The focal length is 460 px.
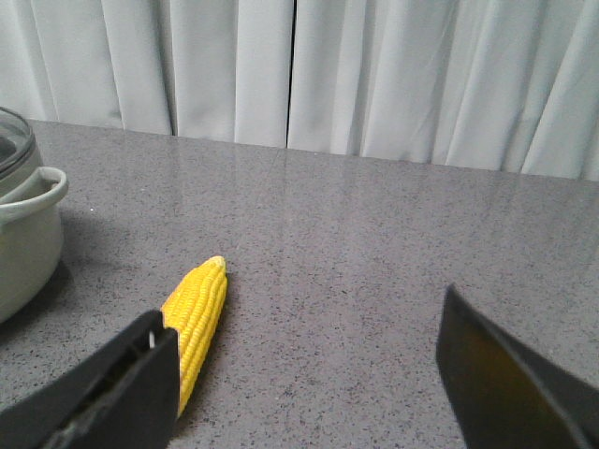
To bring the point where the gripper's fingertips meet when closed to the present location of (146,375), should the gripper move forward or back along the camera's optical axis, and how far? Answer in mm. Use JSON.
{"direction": "back", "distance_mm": 20}

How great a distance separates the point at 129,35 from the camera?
71.8cm

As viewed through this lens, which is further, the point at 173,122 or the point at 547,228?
the point at 173,122

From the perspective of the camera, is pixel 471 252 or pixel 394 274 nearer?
pixel 394 274

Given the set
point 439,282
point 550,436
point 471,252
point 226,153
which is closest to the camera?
point 550,436

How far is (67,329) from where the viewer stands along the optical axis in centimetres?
40.1

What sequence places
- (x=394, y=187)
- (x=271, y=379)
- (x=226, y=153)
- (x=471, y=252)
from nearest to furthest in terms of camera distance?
1. (x=271, y=379)
2. (x=471, y=252)
3. (x=394, y=187)
4. (x=226, y=153)

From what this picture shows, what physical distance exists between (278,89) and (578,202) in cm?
48.3

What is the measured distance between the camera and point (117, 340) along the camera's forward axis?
9.6 cm

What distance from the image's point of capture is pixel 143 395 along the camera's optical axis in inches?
3.74

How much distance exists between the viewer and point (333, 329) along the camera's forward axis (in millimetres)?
422

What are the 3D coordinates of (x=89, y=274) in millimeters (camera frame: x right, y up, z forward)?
(-208, -61, 466)

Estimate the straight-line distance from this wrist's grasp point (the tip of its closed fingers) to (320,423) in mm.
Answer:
254

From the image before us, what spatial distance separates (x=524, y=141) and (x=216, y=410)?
2.088 ft

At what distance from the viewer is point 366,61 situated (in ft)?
2.32

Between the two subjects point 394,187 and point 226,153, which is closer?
point 394,187

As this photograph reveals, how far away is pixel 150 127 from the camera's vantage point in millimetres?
795

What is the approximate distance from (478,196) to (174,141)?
0.49 meters

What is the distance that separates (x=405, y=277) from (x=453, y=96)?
1.155 feet

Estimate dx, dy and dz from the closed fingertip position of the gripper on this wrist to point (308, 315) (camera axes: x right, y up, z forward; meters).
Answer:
(0.008, -0.064, 0.319)

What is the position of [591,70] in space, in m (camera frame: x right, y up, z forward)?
(0.424, 0.205, 0.666)

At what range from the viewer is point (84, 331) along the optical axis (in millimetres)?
400

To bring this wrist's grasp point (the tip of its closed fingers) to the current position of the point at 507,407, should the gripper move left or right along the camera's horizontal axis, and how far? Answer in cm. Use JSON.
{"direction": "right", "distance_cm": 3.4}

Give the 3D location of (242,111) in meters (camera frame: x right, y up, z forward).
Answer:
(-0.089, 0.169, 0.763)

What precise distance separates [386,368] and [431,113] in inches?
18.31

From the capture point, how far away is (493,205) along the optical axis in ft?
2.15

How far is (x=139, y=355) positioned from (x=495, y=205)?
64.6 cm
